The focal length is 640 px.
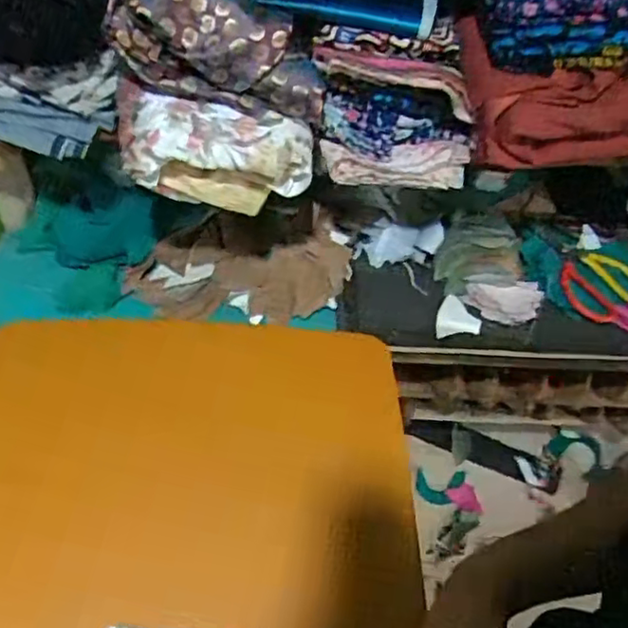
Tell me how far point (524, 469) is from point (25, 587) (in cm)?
106.9

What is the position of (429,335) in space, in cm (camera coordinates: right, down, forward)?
(16.1, 2.9, 90.2)

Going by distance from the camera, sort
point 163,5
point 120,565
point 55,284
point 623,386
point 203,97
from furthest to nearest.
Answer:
point 623,386 → point 55,284 → point 120,565 → point 203,97 → point 163,5

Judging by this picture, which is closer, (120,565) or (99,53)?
(99,53)

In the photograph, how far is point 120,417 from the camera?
0.761m

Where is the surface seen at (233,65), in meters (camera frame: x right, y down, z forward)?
(-0.082, -0.253, 0.639)

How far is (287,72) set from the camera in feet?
2.145

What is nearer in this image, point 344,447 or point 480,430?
point 344,447

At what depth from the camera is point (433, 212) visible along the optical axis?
1117 mm

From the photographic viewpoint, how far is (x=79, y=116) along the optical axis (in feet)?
2.401

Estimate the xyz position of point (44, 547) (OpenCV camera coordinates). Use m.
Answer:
(-0.304, 0.262, 0.736)

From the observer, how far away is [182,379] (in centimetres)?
76.5

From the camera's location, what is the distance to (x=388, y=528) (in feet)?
2.546

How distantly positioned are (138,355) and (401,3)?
49.5 cm

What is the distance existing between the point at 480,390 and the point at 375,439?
1.275 ft

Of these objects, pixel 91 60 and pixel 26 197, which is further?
pixel 26 197

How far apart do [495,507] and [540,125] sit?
95.1 cm

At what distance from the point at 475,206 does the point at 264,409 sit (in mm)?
573

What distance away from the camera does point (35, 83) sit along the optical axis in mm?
707

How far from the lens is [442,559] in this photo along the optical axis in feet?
4.393

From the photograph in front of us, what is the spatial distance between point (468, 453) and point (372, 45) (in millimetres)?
1035

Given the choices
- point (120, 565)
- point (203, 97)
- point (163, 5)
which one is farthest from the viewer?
point (120, 565)

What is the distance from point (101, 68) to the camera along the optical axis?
0.703 metres
